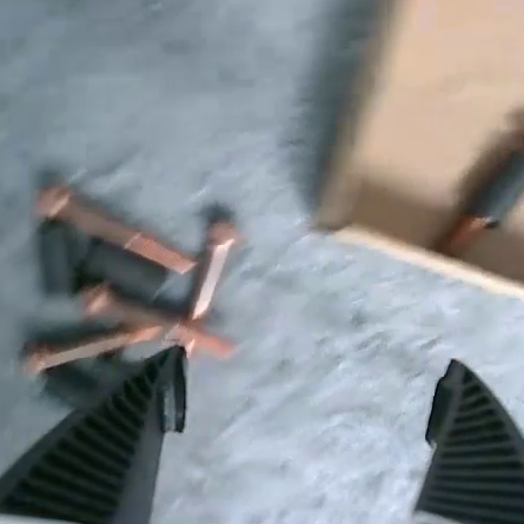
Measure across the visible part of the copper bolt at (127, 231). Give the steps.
True span ≈ 7.4 cm
Edge pixels: (39, 195), (193, 259)
Span in pixels = √((193 − 39)² + (259 − 195)²) = 167 px
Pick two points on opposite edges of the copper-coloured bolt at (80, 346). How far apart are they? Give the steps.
True span ≈ 6.3 cm
Edge pixels: (25, 363), (154, 326)
Span in pixels = √((154 − 25)² + (363 − 326)²) = 134 px
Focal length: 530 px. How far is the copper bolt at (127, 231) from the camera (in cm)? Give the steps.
Distance = focal length × true span / span in pixels = 530 × 7.4 / 167 = 23.5 cm
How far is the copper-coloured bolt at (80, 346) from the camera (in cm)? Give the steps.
Distance = focal length × true span / span in pixels = 530 × 6.3 / 134 = 24.9 cm
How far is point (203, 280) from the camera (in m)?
0.246
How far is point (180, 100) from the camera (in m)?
0.241
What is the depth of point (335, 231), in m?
0.200
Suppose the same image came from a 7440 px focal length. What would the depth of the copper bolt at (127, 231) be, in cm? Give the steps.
Distance = focal length × true span / span in pixels = 7440 × 7.4 / 167 = 329.7 cm
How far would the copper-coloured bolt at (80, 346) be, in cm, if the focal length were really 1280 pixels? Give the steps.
Distance = focal length × true span / span in pixels = 1280 × 6.3 / 134 = 60.2 cm
